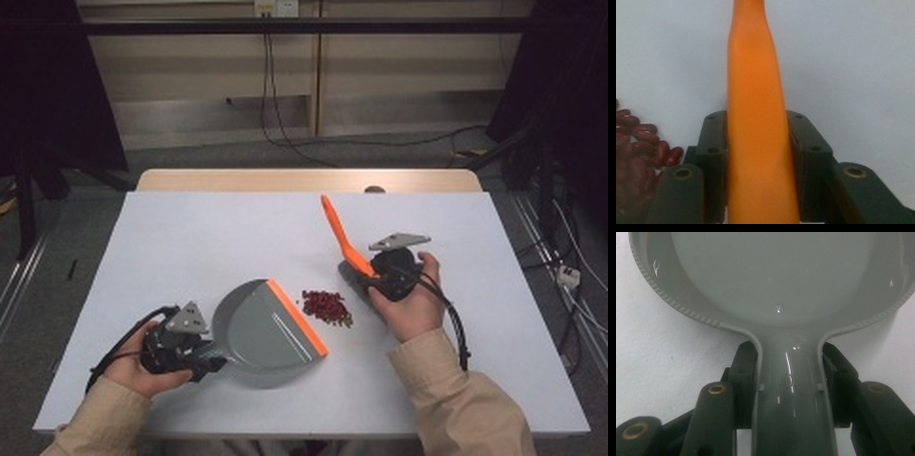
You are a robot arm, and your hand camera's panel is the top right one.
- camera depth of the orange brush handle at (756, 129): 9.3cm
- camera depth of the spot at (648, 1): 21.9cm
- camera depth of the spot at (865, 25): 23.2cm
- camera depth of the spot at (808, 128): 9.4cm
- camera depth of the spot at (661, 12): 21.4cm
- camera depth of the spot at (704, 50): 19.7cm
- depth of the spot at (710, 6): 22.4cm
